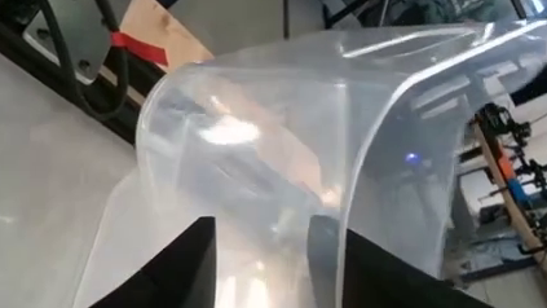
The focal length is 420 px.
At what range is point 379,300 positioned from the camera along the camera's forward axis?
0.232 ft

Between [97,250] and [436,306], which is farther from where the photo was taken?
[97,250]

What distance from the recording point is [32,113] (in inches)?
9.64

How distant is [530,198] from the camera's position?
301.9cm

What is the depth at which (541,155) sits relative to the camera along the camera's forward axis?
3543mm

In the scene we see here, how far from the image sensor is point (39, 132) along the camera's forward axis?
242 millimetres

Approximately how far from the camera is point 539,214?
2.904 meters

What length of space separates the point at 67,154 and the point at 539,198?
3.392 metres

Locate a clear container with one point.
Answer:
[340, 106]

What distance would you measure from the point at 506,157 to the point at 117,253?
3386 millimetres

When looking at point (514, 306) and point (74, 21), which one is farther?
point (514, 306)

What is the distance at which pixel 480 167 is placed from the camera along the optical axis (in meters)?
3.532

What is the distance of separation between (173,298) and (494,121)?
148.33 inches

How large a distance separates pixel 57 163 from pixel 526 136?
12.322 feet

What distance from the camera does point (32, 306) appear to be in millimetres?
196

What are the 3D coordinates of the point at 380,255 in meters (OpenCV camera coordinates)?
(0.021, 0.020, 0.083)

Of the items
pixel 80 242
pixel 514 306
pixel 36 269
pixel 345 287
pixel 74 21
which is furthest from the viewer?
pixel 514 306

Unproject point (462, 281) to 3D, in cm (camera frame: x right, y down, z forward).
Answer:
(135.3, 92.1, 313.1)
